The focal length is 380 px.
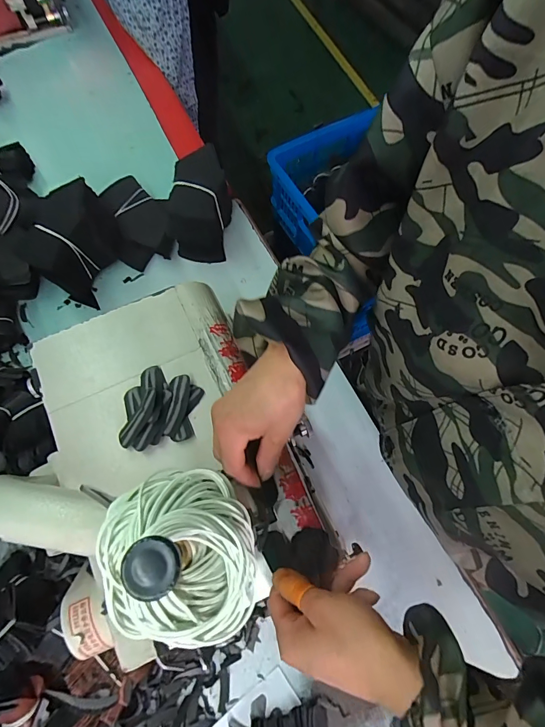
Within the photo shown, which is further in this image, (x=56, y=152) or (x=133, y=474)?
(x=56, y=152)

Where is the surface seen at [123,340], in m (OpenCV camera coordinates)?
(-0.166, -0.025, 0.422)

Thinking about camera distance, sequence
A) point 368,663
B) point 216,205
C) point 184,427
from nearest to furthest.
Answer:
point 368,663 < point 184,427 < point 216,205

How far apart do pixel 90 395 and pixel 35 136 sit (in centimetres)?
61.1

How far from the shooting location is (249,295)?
2.093 ft

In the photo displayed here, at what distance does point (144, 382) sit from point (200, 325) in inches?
3.48

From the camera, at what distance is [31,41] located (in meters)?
0.751

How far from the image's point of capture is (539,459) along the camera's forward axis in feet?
0.825

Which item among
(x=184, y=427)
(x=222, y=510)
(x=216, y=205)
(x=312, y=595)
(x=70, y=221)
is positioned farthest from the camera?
(x=216, y=205)

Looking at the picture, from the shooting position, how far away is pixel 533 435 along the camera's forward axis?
25.3 centimetres

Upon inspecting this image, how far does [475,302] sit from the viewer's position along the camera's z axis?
252mm

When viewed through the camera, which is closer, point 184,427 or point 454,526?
point 454,526

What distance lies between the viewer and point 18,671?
1.238ft

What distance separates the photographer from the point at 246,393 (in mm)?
318

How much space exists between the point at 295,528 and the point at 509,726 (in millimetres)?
194

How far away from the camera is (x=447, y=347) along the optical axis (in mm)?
278

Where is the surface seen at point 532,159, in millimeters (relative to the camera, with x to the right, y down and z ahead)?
(137, -108, 202)

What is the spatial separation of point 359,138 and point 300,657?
3.647ft

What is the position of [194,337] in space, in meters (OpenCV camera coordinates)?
(-0.088, -0.029, 0.427)

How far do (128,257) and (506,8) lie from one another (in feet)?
1.793

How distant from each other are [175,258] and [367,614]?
0.559 meters

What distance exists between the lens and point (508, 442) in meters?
0.275

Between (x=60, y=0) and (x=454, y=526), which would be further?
(x=60, y=0)
